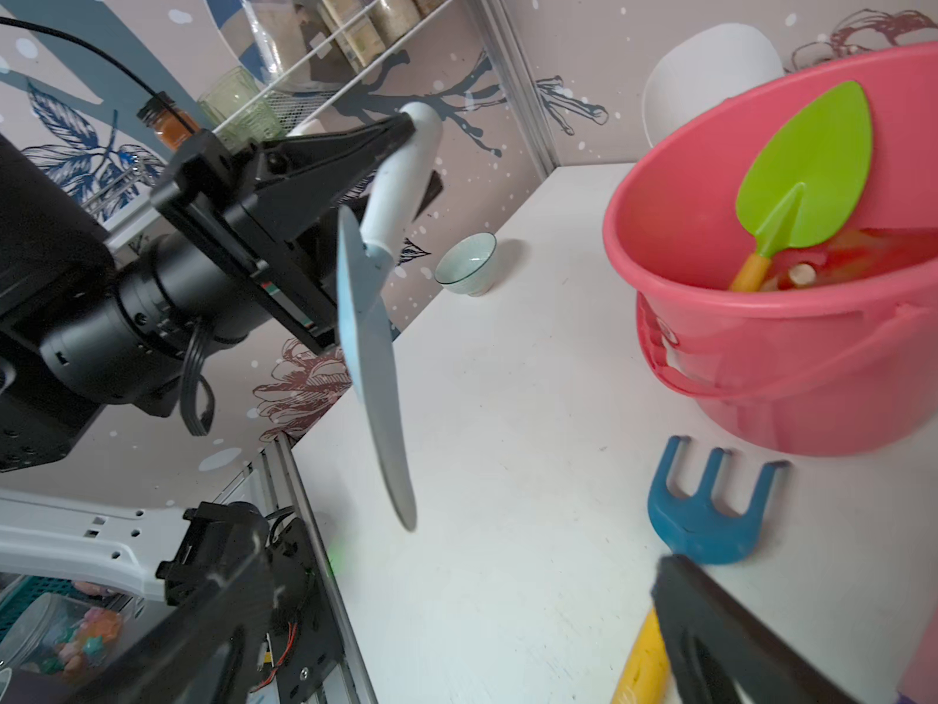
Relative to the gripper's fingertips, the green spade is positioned 25 centimetres right, 6 centimetres up and 25 centimetres forward.
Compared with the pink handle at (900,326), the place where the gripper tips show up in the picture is lower.
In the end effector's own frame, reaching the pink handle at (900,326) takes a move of 17 centimetres right, 3 centimetres up and 8 centimetres forward.
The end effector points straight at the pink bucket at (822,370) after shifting 16 centimetres right and 0 centimetres up.
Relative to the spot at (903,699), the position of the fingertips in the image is higher.
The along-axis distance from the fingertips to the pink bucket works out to 9 centimetres.
